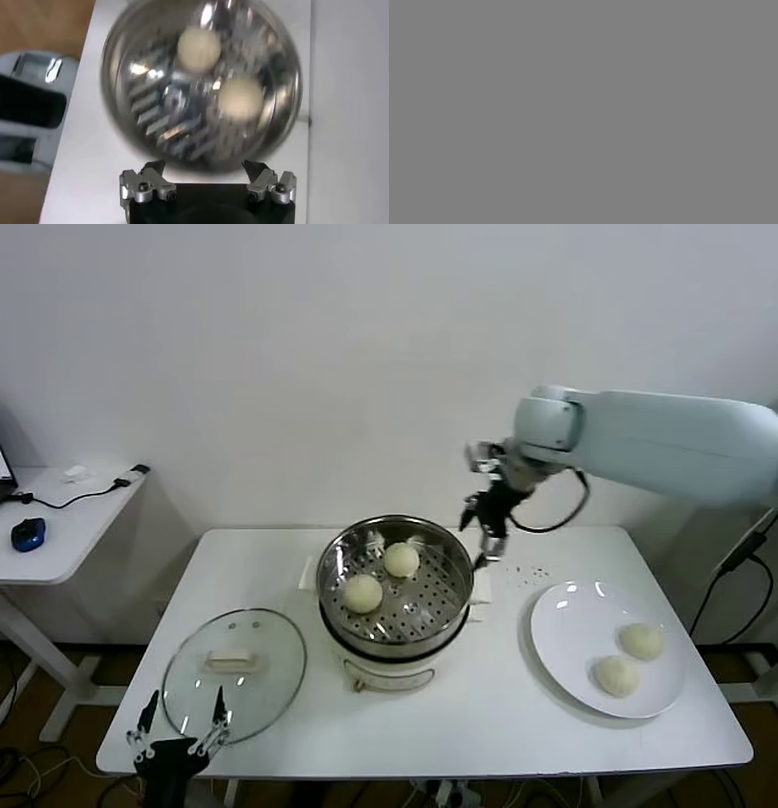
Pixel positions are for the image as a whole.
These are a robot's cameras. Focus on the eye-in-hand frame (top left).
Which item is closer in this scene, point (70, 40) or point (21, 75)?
point (21, 75)

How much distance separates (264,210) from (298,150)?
0.431m

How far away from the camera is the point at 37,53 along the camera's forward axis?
0.985 m

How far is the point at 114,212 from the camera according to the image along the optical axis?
0.443 meters

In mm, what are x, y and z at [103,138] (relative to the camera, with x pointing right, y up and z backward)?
(-206, -60, -470)

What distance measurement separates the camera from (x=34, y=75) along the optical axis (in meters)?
0.968

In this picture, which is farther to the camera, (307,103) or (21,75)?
(21,75)

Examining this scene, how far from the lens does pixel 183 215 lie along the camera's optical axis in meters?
0.129

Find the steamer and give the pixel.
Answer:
(143, 111)

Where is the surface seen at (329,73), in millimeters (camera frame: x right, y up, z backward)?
(336, 95, -513)

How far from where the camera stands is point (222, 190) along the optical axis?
0.515ft

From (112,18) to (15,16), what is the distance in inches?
42.56

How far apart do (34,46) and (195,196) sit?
4.667 feet

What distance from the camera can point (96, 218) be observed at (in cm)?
43.7

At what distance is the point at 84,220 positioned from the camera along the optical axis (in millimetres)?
434

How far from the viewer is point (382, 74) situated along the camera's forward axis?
0.382 metres

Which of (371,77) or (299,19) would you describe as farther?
(299,19)

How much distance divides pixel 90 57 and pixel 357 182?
0.630 meters
